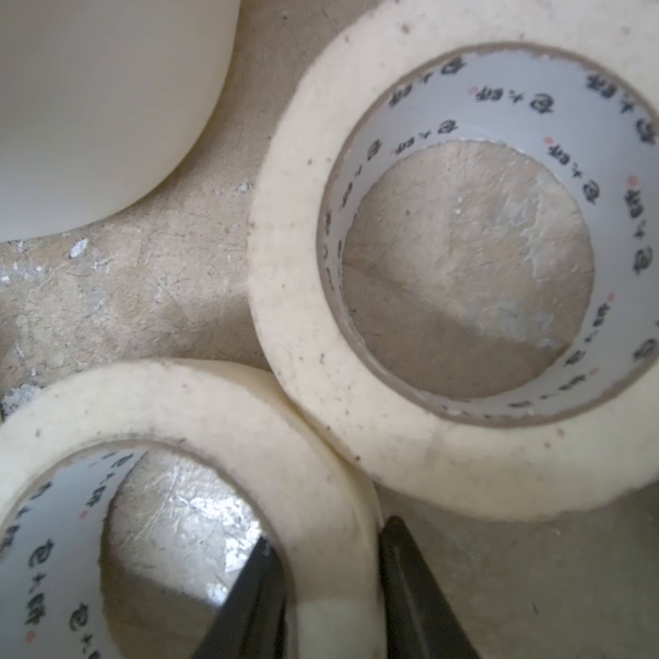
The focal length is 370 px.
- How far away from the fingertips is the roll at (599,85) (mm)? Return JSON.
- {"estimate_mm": 119}
